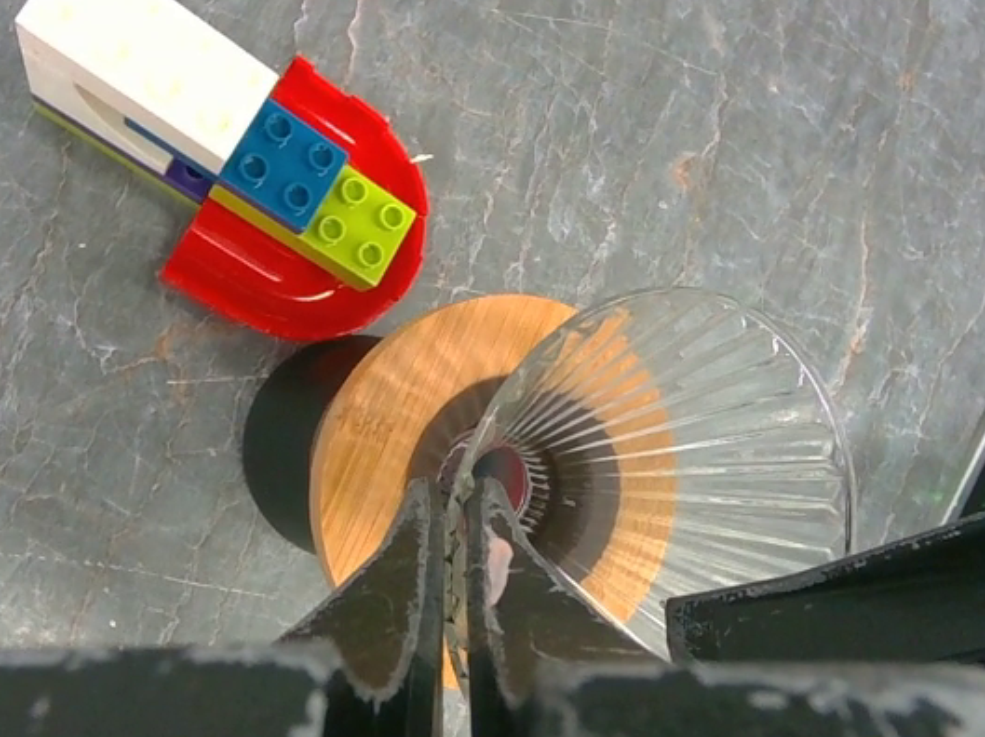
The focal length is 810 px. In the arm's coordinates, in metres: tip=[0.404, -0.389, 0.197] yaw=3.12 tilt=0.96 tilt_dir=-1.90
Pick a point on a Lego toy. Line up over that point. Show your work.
Lego toy: pixel (300, 248)
Going straight down, the gripper lands at: (390, 478)
Offset right in the picture ≈ 0.001 m
Offset up in the picture ≈ 0.073 m
Picture right, in the arm's axes = (cos(yaw), sin(yaw)) = (cos(3.12), sin(3.12)) = (-1.000, 0.022)
Picture up, in the arm's axes = (-sin(yaw), cos(yaw)) = (-0.022, -1.000)
Move = offset right × picture right + offset up × picture up = 0.001 × (-1.000, 0.022) + 0.073 × (-0.022, -1.000) = (-0.003, -0.073) m
New position = tip + move = (0.404, -0.389) + (-0.003, -0.073) = (0.401, -0.462) m
Distance to move = √((-0.003)² + (-0.073)²) = 0.073 m
Lined up before moving (within 0.02 m)? 0.073 ≥ 0.02, so no
